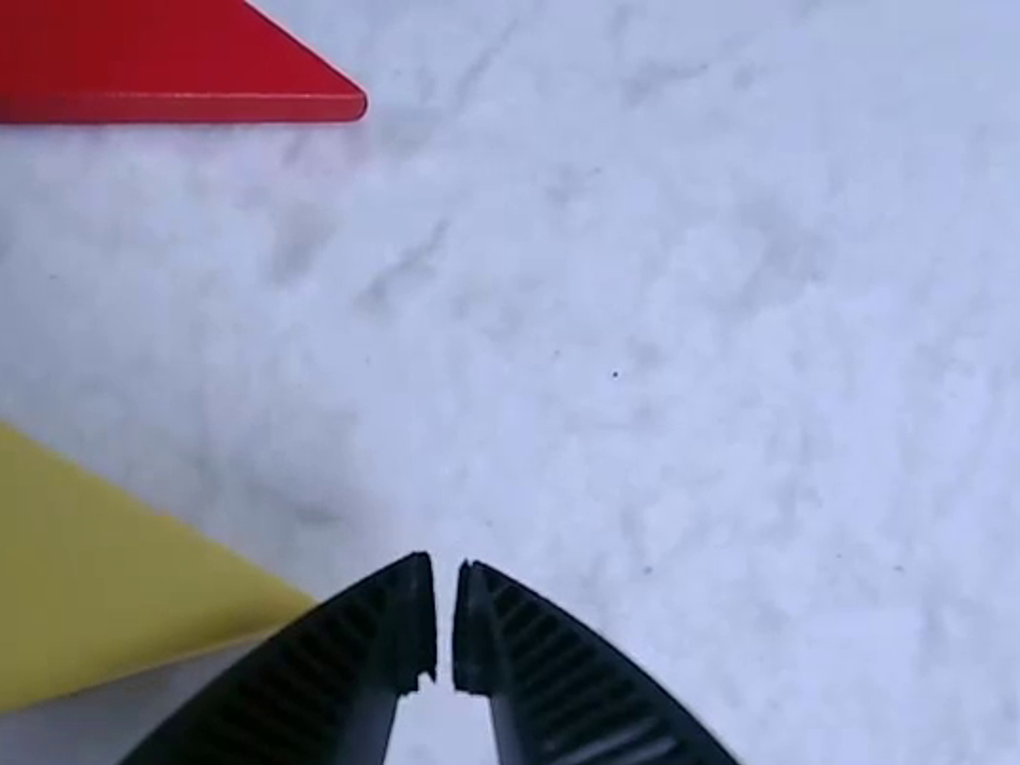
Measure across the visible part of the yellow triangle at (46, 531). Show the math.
True size ≈ 4.1 cm
Edges: (18, 432), (91, 686)
Size in pixels = √((91 − 18)² + (686 − 432)²) = 264 px
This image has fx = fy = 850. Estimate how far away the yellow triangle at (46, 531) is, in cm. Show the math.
Depth = focal length × true size ÷ size in pixels = 850 × 4.1 ÷ 264 = 13.2 cm
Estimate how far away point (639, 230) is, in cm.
18.7
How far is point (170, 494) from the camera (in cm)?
14.5
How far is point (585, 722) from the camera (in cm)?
9.7
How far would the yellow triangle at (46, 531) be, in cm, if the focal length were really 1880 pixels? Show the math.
Depth = focal length × true size ÷ size in pixels = 1880 × 4.1 ÷ 264 = 29.2 cm
